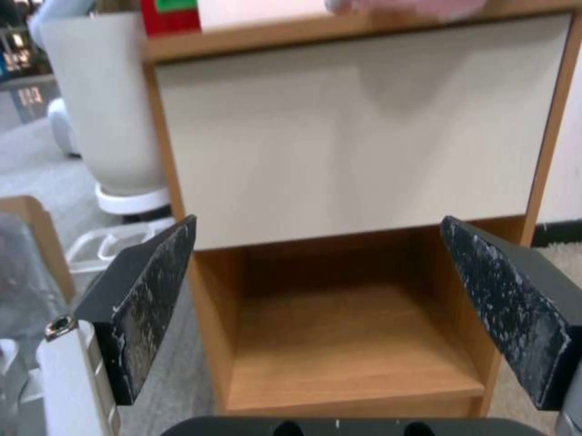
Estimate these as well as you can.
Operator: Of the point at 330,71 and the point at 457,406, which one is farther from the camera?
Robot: the point at 457,406
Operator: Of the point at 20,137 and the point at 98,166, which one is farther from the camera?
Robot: the point at 20,137
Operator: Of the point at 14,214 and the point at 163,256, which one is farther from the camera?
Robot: the point at 14,214
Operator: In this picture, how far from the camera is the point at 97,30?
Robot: 765 millimetres
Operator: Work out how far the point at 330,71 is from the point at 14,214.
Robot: 755 millimetres
